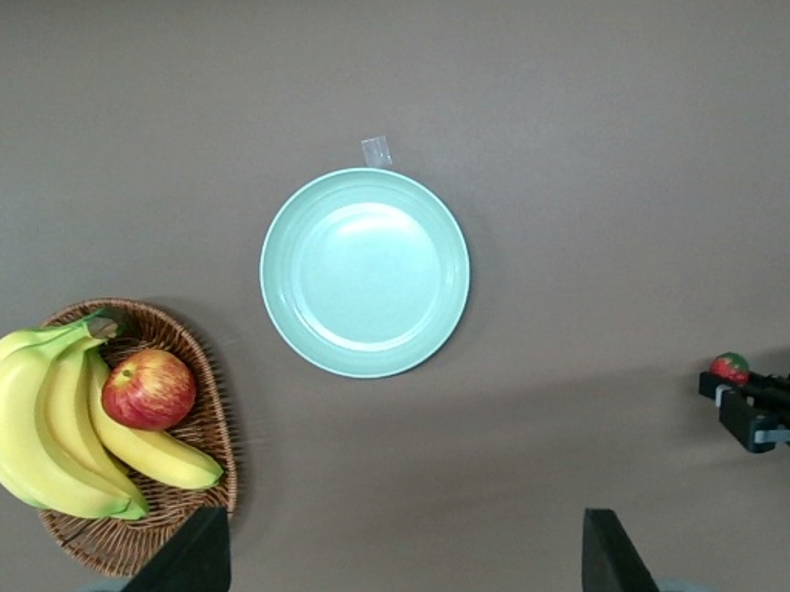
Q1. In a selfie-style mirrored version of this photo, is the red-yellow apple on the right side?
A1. yes

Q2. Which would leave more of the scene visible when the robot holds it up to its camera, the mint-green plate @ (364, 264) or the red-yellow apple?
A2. the red-yellow apple

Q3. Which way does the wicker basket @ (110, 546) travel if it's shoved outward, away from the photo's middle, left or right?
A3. left

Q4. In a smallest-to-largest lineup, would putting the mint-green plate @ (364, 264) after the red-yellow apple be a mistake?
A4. no

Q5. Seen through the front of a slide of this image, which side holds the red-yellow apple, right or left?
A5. left

